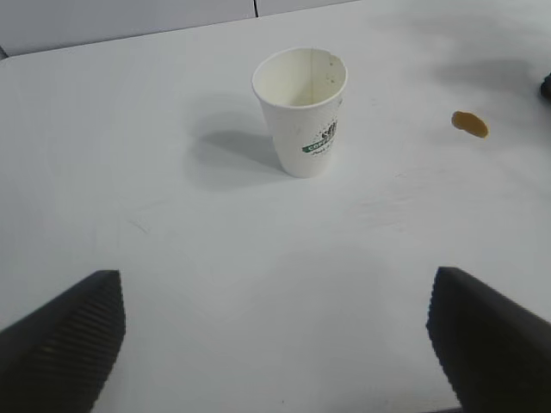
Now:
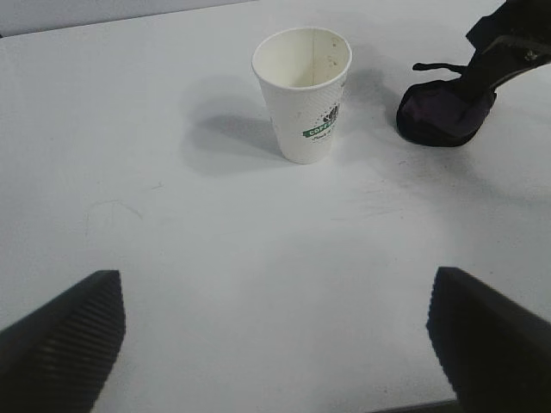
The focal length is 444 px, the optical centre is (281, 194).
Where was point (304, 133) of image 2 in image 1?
[303, 149]
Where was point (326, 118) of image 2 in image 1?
[325, 134]
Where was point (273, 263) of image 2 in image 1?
[276, 276]
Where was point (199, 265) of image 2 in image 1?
[204, 279]
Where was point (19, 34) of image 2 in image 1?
[22, 54]
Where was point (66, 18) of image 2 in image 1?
[68, 37]
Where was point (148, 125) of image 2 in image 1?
[151, 142]
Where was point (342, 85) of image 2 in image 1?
[339, 103]
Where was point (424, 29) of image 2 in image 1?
[418, 43]
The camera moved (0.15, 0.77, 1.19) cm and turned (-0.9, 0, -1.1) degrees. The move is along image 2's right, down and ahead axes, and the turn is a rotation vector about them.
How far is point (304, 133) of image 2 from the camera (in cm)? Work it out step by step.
Match in image 1: (303, 149)
Lens distortion: small
Without the rotation = (303, 149) rotated by (0.9, 0, 1.1) degrees = (304, 142)
Parallax in y = 142 - 133 = 9 px, too small to triangulate
Estimated depth ~ 43.0 cm
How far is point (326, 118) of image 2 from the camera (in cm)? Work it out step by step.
Match in image 1: (325, 134)
Lens distortion: small
Without the rotation = (325, 134) rotated by (0.9, 0, 1.1) degrees = (326, 128)
Parallax in y = 128 - 118 = 10 px
Pixels from centre = 128 - 194 = -66 px
Depth = (focal length * move down - pixels from centre * move ahead) / parallax = (444 * 0.77 - (-66) * 1.19) / 10 = (341.88 - (-78.54)) / 10 = 420.42 / 10 = 42.0 cm
